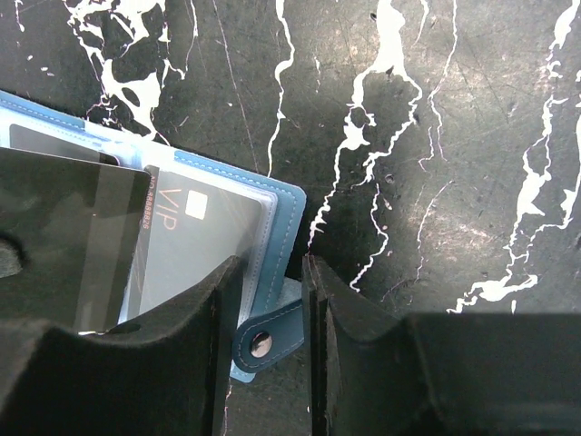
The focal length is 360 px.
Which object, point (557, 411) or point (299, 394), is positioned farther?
point (299, 394)

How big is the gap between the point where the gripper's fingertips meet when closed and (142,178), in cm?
6.4

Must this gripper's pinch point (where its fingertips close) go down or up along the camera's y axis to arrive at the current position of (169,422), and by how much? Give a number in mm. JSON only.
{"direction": "down", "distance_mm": 17}

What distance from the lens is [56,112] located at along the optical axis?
0.512 feet

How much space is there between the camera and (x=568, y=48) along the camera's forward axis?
11.0cm

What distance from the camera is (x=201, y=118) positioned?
144 mm

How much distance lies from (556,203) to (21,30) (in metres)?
0.222

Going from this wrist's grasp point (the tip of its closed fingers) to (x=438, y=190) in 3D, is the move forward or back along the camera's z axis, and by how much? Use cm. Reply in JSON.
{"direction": "back", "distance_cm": 1.8}

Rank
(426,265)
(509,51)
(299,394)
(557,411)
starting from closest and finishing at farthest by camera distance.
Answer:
(557,411), (509,51), (426,265), (299,394)

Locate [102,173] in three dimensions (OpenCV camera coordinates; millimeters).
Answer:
(-78, -19, 146)

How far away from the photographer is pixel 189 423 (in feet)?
0.229

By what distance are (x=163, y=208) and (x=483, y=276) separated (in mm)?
133

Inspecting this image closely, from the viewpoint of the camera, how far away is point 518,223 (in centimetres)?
12.9

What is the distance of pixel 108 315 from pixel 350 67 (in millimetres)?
154

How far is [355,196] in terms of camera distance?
5.49 inches

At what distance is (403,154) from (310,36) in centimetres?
5.4

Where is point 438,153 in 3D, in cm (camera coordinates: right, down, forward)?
(5.3, -2.4, 12.8)

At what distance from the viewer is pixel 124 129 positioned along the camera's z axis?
0.153 m

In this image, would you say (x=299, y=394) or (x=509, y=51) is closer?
(x=509, y=51)

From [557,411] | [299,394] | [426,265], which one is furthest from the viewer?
[299,394]

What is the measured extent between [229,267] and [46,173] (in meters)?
0.079

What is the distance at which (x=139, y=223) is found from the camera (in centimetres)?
15.7

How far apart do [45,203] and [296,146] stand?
99 millimetres

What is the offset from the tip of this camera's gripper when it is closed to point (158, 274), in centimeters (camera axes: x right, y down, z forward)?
(-5.3, 0.8, 1.4)

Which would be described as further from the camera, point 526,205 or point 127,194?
point 127,194

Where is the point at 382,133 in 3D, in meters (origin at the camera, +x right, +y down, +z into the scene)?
(0.033, -0.032, 0.130)

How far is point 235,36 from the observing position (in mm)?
131
